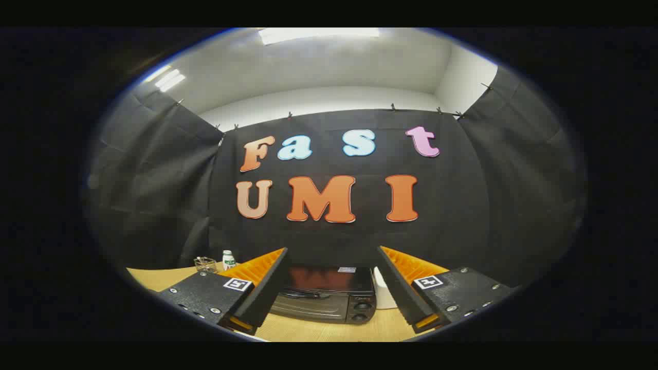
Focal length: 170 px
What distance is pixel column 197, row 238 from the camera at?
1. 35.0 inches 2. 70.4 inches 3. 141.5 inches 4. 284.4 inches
1
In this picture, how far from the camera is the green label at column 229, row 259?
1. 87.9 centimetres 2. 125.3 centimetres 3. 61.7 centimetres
3
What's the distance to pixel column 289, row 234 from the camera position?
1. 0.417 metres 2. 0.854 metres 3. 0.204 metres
2
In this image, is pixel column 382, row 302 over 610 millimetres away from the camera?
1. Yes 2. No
2
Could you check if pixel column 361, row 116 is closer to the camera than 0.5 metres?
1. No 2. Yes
1
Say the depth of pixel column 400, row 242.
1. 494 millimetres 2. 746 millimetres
2
